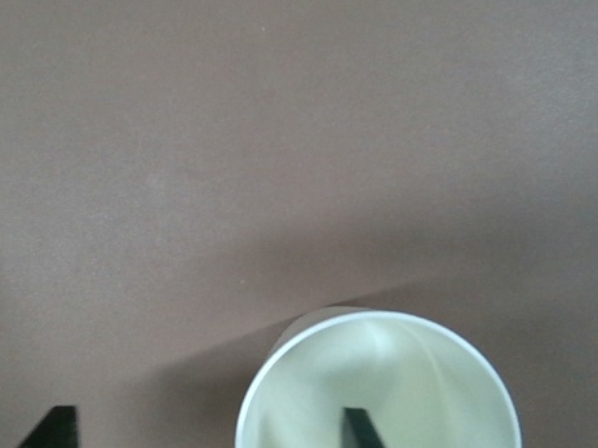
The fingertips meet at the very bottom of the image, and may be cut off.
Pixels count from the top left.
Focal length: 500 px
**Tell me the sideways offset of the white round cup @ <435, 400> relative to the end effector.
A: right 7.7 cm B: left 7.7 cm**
A: right 7.7 cm

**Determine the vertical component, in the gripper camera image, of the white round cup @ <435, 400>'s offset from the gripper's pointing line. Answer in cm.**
Up 1.1 cm

